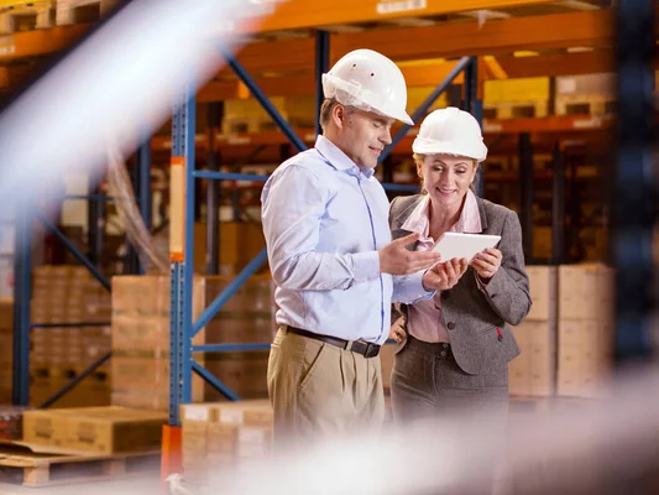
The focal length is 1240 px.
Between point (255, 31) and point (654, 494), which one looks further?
point (255, 31)

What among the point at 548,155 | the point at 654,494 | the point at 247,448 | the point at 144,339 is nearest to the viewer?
the point at 654,494

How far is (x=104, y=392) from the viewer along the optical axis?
36.6 feet

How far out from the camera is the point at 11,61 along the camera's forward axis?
33.1 ft

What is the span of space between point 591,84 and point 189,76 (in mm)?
4614

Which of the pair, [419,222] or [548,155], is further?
[548,155]

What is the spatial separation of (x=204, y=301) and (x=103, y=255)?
7.13 metres

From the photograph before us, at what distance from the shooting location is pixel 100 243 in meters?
13.8

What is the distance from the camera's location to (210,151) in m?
13.4

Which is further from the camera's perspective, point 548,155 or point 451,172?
point 548,155

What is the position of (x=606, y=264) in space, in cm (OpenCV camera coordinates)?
(37, 2, 166)

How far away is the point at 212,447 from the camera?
753 cm

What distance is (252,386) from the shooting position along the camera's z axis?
8.77 metres

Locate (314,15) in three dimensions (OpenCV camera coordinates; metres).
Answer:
(-0.09, -1.47, 7.89)

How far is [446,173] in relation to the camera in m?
4.20

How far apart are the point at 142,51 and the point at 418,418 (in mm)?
2258

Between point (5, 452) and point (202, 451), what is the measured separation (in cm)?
158

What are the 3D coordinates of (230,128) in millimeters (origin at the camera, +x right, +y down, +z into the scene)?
(-1081, -1304, 13596)

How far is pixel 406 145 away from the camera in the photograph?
12678 millimetres

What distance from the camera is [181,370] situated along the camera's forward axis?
25.3 ft

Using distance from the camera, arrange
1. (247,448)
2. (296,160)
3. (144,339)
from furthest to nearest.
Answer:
(144,339) → (247,448) → (296,160)

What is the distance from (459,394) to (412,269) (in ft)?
2.35

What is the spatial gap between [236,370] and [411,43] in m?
2.59
